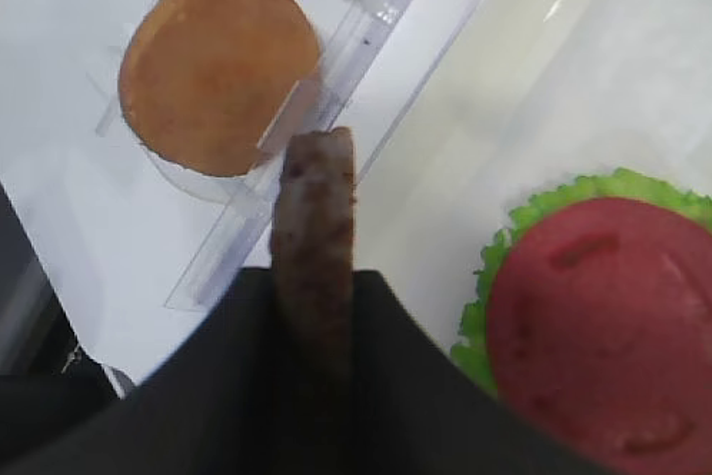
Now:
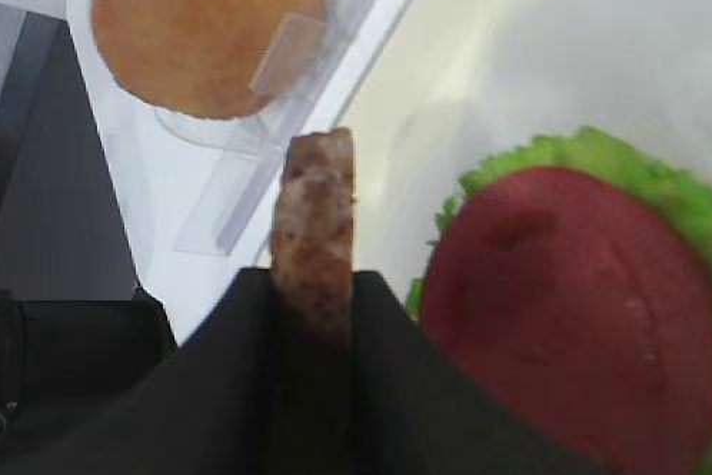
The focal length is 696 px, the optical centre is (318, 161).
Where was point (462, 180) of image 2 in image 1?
[511, 215]
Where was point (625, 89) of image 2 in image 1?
[628, 141]
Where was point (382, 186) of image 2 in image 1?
[395, 231]
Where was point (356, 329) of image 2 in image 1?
on the gripper
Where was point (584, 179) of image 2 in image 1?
[637, 206]
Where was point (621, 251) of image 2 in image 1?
[677, 258]
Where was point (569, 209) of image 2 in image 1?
[627, 230]
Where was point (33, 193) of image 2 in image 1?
out of view
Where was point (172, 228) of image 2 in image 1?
[128, 290]
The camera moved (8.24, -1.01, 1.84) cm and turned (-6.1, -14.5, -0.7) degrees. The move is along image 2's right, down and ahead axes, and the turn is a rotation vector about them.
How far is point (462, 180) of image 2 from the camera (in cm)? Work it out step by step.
In image 1: (511, 215)
Lens distortion: small
With the camera's turn undone = (511, 215) rotated by (6.1, 14.5, 0.7) degrees = (719, 146)
Parallax in x = 719 − 462 = 257 px
Pixels from centre = 719 − 318 = 401 px
Depth = (focal length × move right − pixels from centre × move ahead) / parallax = (696 × 8.24 − 401 × 1.84) / 257 = (5735.04 − 737.84) / 257 = 4997.2 / 257 = 19.4 cm
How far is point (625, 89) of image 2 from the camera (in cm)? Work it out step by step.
In image 1: (628, 141)
Lens distortion: small
With the camera's turn undone = (628, 141) rotated by (6.1, 14.5, 0.7) degrees = (877, 62)
Parallax in x = 877 − 625 = 252 px
Pixels from centre = 877 − 318 = 559 px
Depth = (focal length × move right − pixels from centre × move ahead) / parallax = (696 × 8.24 − 559 × 1.84) / 252 = (5735.04 − 1028.56) / 252 = 4706.48 / 252 = 18.7 cm
